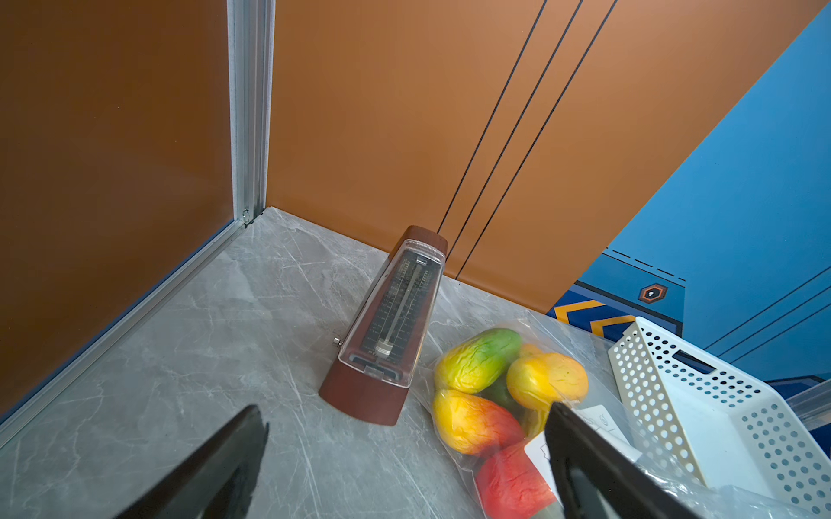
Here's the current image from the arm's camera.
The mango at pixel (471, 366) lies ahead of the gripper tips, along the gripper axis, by 7 inches.
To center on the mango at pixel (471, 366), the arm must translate right.
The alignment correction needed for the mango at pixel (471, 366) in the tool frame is 3 inches to the right and 7 inches down.
